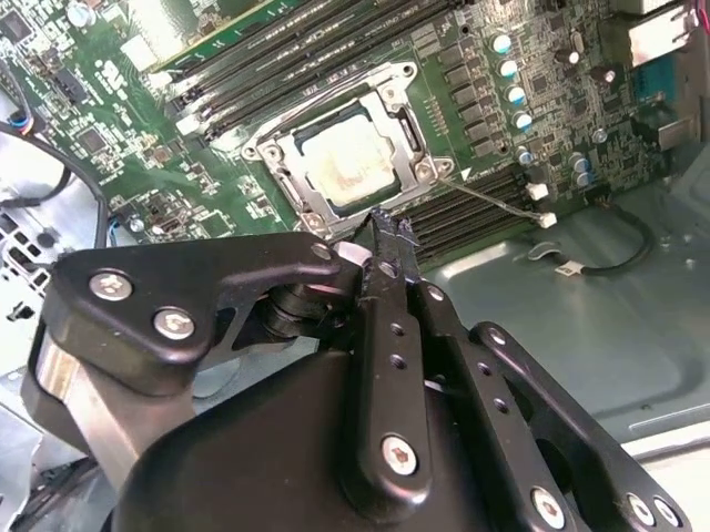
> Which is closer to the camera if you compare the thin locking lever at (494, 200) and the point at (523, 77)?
The point at (523, 77)
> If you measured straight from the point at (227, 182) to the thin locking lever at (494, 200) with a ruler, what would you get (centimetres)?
15.4 centimetres
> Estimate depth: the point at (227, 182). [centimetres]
25.3 centimetres
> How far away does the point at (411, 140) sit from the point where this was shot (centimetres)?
23.5 centimetres
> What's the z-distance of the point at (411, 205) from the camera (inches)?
10.3 inches
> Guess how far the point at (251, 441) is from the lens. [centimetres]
6.2 centimetres
